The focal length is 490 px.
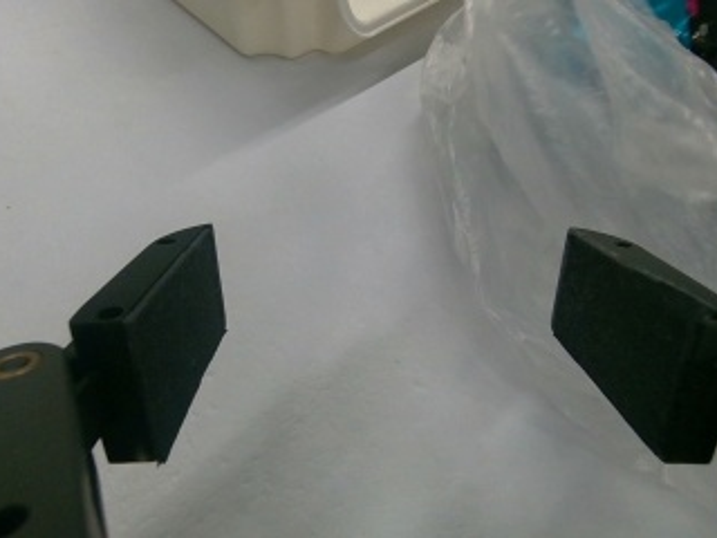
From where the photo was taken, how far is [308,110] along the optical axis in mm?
212

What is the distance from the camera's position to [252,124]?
206mm

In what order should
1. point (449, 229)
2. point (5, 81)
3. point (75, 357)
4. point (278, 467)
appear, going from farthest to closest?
1. point (5, 81)
2. point (449, 229)
3. point (278, 467)
4. point (75, 357)

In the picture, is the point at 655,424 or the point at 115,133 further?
the point at 115,133

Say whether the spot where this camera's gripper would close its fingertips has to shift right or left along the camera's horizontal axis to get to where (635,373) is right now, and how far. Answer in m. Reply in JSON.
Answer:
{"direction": "right", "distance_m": 0.040}

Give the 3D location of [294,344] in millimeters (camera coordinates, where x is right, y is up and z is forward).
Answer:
(-20, -23, 152)

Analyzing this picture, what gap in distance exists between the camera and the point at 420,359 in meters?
0.151

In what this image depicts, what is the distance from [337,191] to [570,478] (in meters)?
0.122

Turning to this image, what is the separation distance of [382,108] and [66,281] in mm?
142

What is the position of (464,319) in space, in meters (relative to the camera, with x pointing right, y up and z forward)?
(0.035, -0.016, 0.159)

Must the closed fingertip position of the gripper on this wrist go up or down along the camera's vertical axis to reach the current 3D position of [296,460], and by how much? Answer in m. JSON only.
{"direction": "down", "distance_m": 0.050}

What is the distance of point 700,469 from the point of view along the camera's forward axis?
5.34 inches

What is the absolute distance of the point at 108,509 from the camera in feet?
0.408

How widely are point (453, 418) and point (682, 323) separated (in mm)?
77

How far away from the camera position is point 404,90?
0.222 metres

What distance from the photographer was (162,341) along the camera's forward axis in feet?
0.264

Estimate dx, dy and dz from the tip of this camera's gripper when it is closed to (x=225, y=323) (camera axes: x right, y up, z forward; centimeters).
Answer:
(-4.2, -1.1, 0.6)

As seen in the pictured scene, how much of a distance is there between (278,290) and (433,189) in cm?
7.3

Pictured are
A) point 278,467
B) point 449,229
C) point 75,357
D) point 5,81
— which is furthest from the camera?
point 5,81

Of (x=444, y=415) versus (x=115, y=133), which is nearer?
(x=444, y=415)

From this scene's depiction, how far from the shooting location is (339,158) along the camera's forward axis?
0.647 ft

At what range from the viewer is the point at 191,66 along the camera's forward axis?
226 millimetres

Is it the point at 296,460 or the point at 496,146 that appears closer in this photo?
the point at 296,460

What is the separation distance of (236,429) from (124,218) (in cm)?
9.0

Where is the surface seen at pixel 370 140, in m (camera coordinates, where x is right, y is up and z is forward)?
(0.005, 0.054, 0.204)

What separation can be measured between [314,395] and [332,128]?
4.56 inches

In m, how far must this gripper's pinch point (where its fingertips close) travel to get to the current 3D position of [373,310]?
0.049
